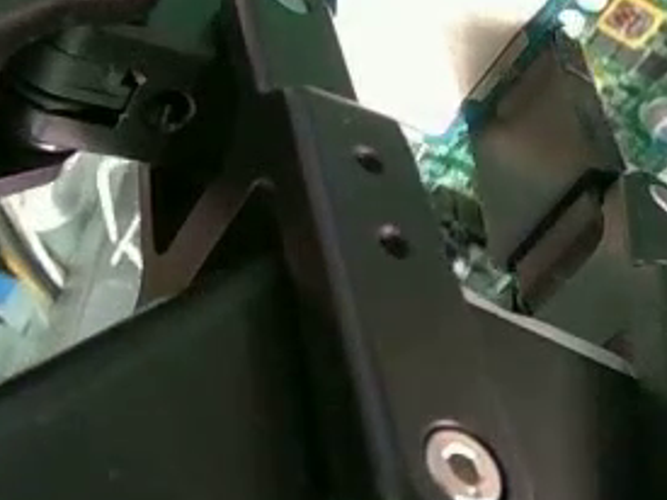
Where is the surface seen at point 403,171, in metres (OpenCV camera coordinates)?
(0.007, -0.008, 0.094)

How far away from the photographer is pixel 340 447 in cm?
7.0

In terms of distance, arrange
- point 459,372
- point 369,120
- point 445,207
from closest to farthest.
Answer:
point 459,372 < point 369,120 < point 445,207

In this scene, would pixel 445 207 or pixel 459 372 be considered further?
pixel 445 207

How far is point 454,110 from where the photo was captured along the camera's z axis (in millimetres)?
164

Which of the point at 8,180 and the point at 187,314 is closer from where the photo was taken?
the point at 187,314

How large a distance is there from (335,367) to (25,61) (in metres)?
0.05

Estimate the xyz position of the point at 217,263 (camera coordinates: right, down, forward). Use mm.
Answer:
(-12, 1, 102)

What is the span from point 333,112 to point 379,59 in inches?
2.55

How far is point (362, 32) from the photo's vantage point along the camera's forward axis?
153mm

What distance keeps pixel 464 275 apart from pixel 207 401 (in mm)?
173

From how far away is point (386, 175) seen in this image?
3.60 inches

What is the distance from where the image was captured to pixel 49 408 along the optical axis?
0.214 feet

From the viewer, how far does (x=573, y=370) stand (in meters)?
0.10

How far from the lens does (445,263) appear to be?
8.7 cm

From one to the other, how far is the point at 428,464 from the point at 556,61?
9.9 centimetres

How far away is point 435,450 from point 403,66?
0.324 feet

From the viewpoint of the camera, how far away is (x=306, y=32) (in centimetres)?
11.0

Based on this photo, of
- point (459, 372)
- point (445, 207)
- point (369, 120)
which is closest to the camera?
point (459, 372)

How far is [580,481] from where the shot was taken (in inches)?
3.31

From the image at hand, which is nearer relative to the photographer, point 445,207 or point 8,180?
point 8,180

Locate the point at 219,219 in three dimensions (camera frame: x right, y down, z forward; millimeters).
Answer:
(-12, -3, 101)
